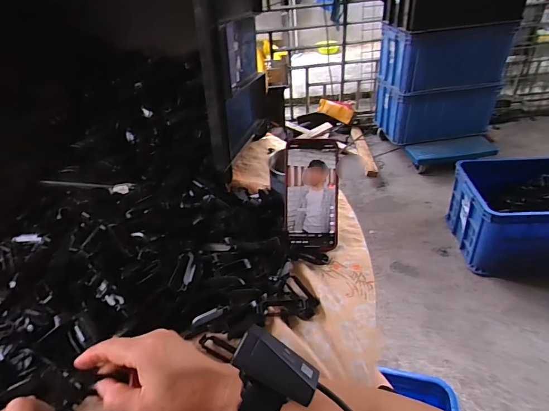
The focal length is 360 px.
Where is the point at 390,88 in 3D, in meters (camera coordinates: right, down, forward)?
(0.703, -0.713, 2.182)

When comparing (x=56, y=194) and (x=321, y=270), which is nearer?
(x=321, y=270)

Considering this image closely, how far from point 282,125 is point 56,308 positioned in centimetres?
215.5

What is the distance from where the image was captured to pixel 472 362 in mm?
1263

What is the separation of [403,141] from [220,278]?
2.053 metres

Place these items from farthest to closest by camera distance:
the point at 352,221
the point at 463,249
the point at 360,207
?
the point at 360,207, the point at 463,249, the point at 352,221

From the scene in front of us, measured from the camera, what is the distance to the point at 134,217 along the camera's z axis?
49.1 cm

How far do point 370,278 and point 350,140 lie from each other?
221.1cm

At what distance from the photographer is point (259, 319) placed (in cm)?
42.6

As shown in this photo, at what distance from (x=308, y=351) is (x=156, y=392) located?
175 mm

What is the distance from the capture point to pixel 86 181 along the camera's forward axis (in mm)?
642

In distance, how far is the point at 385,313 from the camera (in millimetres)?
1449

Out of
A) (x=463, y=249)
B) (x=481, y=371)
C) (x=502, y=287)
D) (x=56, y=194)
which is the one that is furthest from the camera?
(x=463, y=249)

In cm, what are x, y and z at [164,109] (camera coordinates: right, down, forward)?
(-22.2, -19.5, 72.9)

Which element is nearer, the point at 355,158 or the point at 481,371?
the point at 481,371

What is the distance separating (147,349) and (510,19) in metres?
2.215

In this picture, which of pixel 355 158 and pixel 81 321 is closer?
pixel 81 321

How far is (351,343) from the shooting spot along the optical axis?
40.3 centimetres

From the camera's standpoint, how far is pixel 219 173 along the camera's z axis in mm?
562

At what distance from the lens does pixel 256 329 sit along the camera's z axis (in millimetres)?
299

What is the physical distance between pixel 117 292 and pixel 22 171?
396mm

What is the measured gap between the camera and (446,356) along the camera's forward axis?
1.273 m

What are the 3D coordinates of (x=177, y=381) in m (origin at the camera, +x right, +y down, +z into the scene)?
(-0.080, 0.145, 0.296)
